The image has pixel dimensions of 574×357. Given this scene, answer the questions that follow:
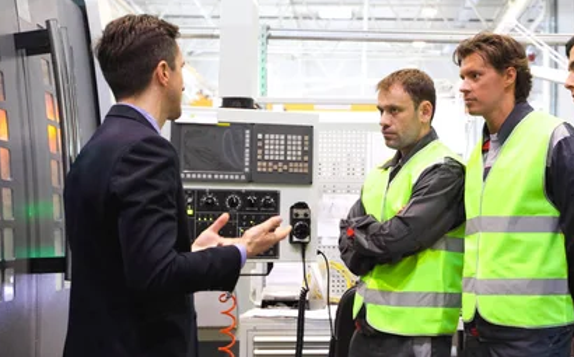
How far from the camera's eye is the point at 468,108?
2.20 m

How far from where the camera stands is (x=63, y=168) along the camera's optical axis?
1877 mm

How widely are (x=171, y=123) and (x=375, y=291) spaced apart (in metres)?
1.12

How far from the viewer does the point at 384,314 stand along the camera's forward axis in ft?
7.18

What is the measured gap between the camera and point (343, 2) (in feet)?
35.6

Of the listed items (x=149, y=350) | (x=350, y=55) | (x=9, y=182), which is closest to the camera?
(x=149, y=350)

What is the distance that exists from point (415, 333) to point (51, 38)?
53.1 inches

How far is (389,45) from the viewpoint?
12836 mm

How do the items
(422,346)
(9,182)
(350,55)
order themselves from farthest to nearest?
(350,55) → (422,346) → (9,182)

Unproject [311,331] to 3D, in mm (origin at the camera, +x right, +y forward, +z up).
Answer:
(103, 2890, -639)

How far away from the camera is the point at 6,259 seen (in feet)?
5.55

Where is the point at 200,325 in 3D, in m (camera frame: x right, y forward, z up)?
(-0.39, 3.18, -0.67)

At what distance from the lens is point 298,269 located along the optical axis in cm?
340

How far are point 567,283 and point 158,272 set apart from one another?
1.24m

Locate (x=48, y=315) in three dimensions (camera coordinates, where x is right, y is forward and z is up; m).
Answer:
(-0.67, 1.95, -0.38)

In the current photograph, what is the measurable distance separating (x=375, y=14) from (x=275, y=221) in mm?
10520

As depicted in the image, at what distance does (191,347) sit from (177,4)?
10289 mm

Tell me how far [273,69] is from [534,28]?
562 centimetres

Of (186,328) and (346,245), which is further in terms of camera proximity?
(346,245)

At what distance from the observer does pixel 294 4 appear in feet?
35.5

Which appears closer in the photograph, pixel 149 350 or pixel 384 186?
pixel 149 350

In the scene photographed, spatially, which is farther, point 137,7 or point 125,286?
point 137,7

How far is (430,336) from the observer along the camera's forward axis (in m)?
2.14
